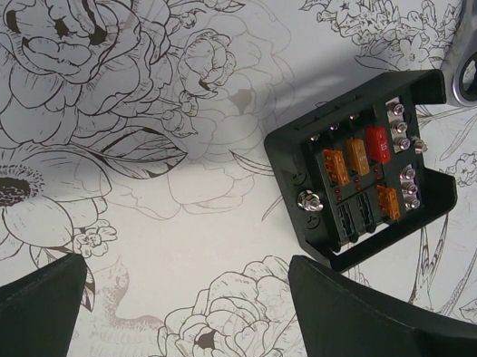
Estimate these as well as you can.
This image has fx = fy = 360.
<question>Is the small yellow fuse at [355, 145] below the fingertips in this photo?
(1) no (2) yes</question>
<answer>(1)</answer>
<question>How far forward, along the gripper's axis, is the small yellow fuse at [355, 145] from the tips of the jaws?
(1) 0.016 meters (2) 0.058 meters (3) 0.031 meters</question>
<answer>(2)</answer>
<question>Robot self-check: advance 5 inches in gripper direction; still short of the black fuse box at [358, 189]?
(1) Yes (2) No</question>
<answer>(2)</answer>
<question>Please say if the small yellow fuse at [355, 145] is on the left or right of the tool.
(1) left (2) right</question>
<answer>(2)</answer>
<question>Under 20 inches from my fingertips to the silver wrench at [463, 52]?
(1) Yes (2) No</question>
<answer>(1)</answer>
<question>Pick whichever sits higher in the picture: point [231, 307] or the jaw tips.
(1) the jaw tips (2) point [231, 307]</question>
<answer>(1)</answer>
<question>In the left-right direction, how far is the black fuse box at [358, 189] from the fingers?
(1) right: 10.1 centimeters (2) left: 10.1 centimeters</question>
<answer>(1)</answer>
